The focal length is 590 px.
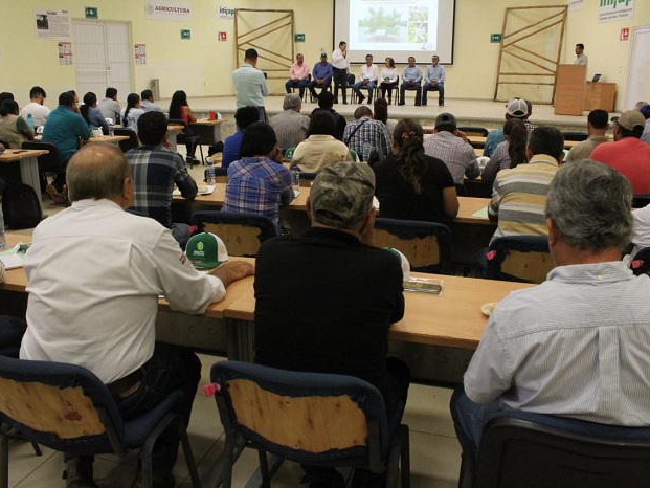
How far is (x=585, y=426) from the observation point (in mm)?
1245

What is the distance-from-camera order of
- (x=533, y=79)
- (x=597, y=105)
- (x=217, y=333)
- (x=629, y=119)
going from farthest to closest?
1. (x=533, y=79)
2. (x=597, y=105)
3. (x=629, y=119)
4. (x=217, y=333)

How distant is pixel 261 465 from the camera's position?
210cm

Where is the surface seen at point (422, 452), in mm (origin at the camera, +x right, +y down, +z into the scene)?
(391, 840, 2389)

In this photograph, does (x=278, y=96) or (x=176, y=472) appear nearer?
(x=176, y=472)

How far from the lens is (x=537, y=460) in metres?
1.29

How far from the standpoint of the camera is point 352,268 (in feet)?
5.22

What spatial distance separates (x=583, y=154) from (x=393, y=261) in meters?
3.10

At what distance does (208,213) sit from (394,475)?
1803 mm

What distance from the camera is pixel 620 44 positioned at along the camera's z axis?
11.0 metres

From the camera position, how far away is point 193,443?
96.1 inches

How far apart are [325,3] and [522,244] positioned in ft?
43.4

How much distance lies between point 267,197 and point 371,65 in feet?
33.2

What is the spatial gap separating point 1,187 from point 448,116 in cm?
413

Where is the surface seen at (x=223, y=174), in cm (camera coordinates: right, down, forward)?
(-81, -55, 471)

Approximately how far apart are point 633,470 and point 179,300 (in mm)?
1348

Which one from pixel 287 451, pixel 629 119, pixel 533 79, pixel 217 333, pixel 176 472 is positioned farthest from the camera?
pixel 533 79

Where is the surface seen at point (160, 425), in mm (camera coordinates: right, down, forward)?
(-505, 558, 1817)

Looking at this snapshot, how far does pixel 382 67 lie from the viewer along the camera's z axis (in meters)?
14.2

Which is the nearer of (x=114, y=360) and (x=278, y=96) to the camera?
(x=114, y=360)

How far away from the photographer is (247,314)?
6.53 ft

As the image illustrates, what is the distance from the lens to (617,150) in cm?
382
